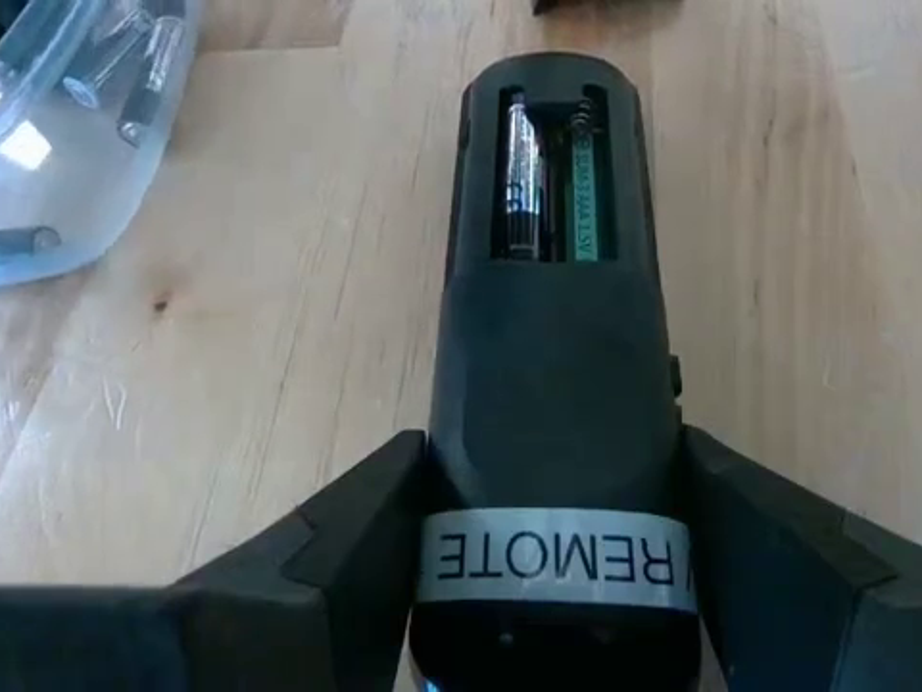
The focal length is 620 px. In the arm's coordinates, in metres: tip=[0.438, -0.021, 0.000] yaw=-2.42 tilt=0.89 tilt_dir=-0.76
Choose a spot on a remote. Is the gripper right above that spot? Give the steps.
Remote: pixel (556, 308)
Where the gripper would land: (544, 459)
Error right in the picture: about 0.004 m
Error up in the picture: about 0.019 m
Picture right, in the arm's axes = (cos(yaw), sin(yaw)) = (cos(-2.42), sin(-2.42)) = (-0.751, -0.661)
Picture up, in the arm's axes = (-sin(yaw), cos(yaw)) = (0.661, -0.751)
Move = error right * picture right + error up * picture up = 0.004 * (-0.751, -0.661) + 0.019 * (0.661, -0.751) = (0.010, -0.017) m
Target = tip + move = (0.438, -0.021) + (0.010, -0.017) = (0.448, -0.038) m
Length of the move = sqrt(0.010^2 + (-0.017)^2) = 0.01972 m
Lined up (within 0.02 m)? 0.01972 < 0.02, so yes
